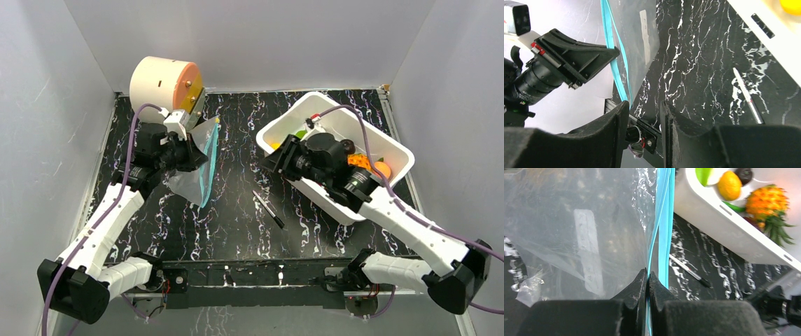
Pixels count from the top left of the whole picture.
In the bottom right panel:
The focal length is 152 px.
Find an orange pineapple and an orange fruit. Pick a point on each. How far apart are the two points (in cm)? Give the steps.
Orange pineapple: pixel (766, 203), depth: about 42.4 cm
Orange fruit: pixel (729, 184), depth: about 44.4 cm
Gap across the image: about 11.3 cm
Depth gap = 44.4 - 42.4 = 2.0 cm
Total distance = sqrt(gap across the image^2 + depth gap^2) = sqrt(11.3^2 + 2.0^2) = 11.5 cm
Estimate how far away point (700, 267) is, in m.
0.430
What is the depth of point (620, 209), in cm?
35.9
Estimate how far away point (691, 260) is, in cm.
42.1
